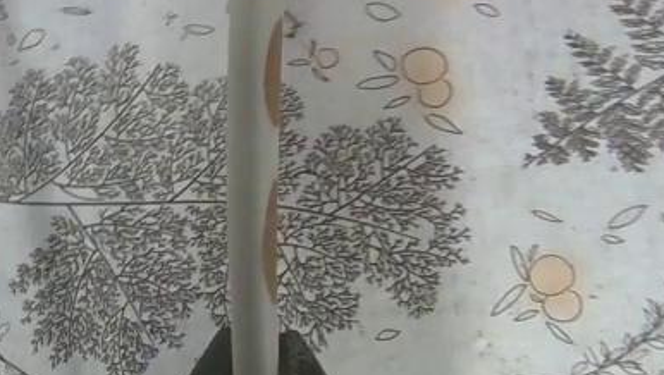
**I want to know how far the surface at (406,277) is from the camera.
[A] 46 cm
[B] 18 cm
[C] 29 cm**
B

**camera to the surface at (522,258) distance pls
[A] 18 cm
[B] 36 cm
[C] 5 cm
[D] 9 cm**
A

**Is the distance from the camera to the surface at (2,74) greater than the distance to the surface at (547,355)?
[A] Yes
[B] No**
A

